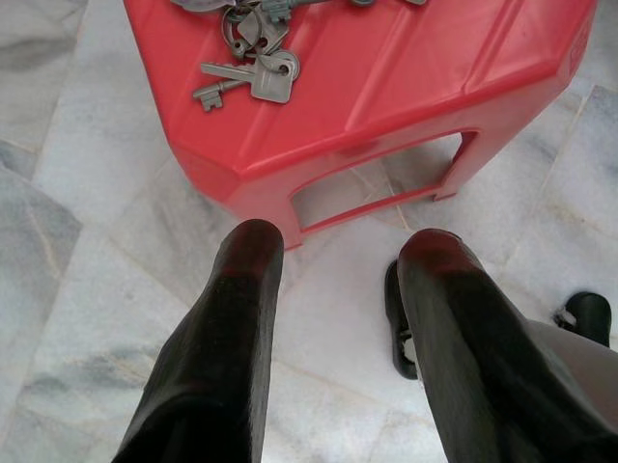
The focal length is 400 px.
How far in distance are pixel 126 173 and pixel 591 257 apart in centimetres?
79.0

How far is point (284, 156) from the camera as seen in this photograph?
0.729ft

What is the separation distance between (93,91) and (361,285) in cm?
59.3

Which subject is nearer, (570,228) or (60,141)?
(570,228)

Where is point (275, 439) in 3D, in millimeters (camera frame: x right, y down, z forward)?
(-54, 350, 650)

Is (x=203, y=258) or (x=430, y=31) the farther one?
(x=203, y=258)

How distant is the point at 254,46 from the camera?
213 mm

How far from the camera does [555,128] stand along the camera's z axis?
620 mm

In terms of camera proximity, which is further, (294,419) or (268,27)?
(294,419)

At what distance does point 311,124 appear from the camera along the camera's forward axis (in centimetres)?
22.0

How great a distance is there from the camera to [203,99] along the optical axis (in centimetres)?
22.1

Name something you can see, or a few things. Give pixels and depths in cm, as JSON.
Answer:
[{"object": "marble floor", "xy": [87, 288], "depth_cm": 69.6}]

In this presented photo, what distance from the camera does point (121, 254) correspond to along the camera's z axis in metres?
0.69

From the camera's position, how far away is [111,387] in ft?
2.26

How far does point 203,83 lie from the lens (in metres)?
0.22

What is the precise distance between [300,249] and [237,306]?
0.58 metres

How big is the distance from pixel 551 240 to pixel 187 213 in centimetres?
60.4

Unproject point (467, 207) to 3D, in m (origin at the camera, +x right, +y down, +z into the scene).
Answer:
(0.260, -0.038, 0.629)
